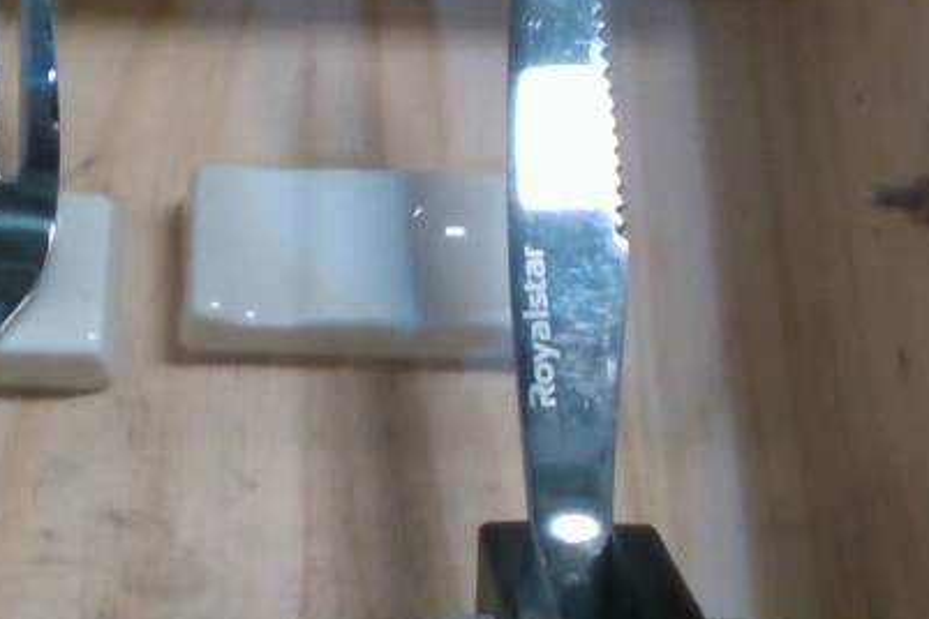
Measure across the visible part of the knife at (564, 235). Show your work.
True size ≈ 1.5 cm
Edge pixels: (509, 235), (622, 235)
Apparent size = 622 - 509 = 113 px
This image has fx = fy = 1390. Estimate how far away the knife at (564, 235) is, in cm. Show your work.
Depth = focal length × true size / apparent size = 1390 × 1.5 / 113 = 18.5 cm
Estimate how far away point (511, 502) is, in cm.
25.1
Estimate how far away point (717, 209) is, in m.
0.27
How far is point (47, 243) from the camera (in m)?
0.24
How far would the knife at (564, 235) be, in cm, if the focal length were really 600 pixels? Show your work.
Depth = focal length × true size / apparent size = 600 × 1.5 / 113 = 8.0 cm
